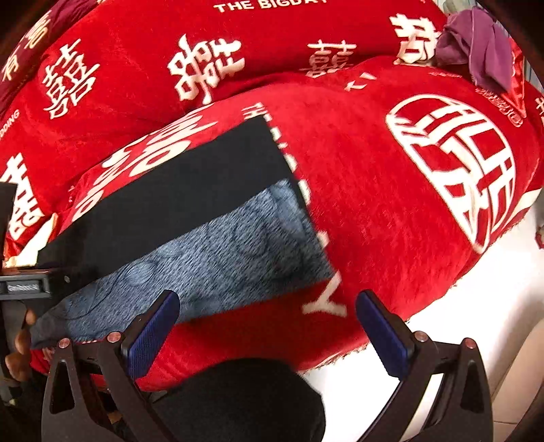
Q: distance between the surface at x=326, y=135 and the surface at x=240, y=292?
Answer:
That's roughly 175 millimetres.
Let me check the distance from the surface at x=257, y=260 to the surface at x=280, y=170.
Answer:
Best guess: 63 millimetres.
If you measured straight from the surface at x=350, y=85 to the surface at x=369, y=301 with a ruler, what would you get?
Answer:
Roughly 435 millimetres in a straight line.
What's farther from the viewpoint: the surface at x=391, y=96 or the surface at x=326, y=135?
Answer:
The surface at x=391, y=96 sits farther back.
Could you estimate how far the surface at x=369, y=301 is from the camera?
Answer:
Roughly 91 millimetres.
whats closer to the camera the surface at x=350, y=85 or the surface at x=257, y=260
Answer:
The surface at x=257, y=260 is closer.
